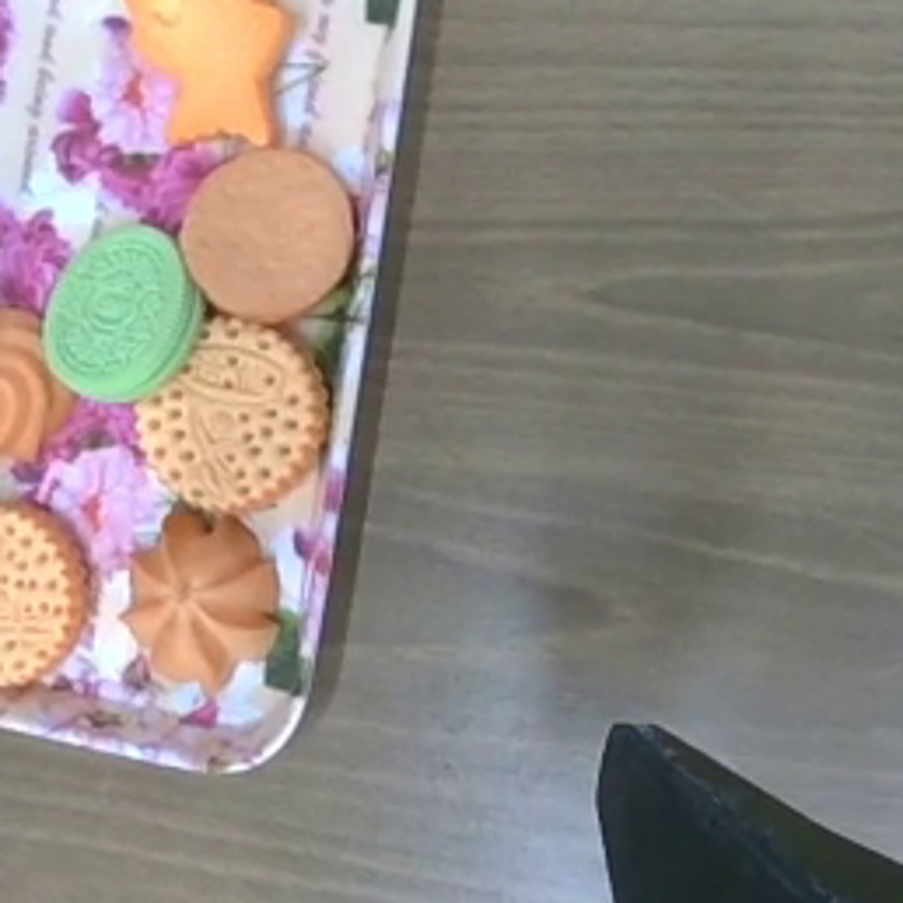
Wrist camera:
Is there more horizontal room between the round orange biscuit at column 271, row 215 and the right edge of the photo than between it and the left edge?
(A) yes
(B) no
A
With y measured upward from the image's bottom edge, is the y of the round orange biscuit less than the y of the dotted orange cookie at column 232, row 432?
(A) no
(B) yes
A
